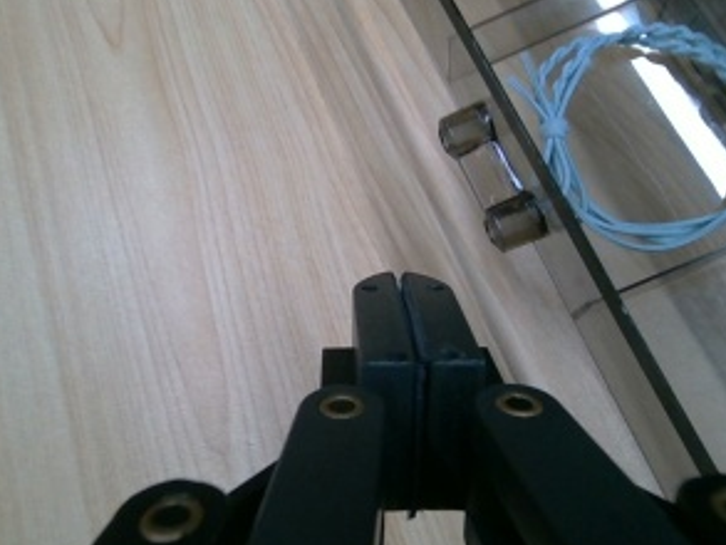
Out of pixel (387, 372) and pixel (367, 248), which is closer in?
Pixel (387, 372), it seems.

Depth estimate for pixel (724, 122), please.
I'd say 6.8 inches.

What's the length of the vector from pixel (256, 172) to pixel (367, 248)?
Close to 1.7 inches.

I want to know how far pixel (387, 372) is from pixel (724, 122).
Looks like 6.3 inches.

